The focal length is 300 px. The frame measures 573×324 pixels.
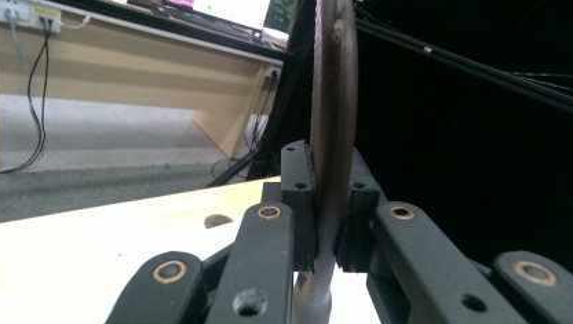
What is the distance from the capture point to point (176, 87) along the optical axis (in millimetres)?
1524

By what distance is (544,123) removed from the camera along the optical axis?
0.88 metres

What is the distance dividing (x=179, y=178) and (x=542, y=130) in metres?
1.56

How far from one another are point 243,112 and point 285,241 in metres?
1.87

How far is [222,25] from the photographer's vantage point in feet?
5.35

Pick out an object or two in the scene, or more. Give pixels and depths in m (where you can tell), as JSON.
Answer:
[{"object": "light wooden bench", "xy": [98, 62], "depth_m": 1.243}, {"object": "lit monitor", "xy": [222, 8]}]

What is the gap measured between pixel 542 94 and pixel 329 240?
1099 mm

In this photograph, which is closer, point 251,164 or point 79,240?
point 79,240

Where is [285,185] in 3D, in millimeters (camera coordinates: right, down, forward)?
(0, 7, 86)

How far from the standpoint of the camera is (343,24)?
67 millimetres

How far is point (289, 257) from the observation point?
6.1 cm

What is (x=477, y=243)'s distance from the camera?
1.03m

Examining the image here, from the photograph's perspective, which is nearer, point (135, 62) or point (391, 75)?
point (391, 75)

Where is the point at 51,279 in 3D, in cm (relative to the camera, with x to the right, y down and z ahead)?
(-21.8, 10.9, 27.5)

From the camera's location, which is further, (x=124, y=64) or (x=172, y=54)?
(x=172, y=54)

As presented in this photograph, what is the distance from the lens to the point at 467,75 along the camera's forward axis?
39.49 inches

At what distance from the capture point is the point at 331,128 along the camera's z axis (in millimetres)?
72
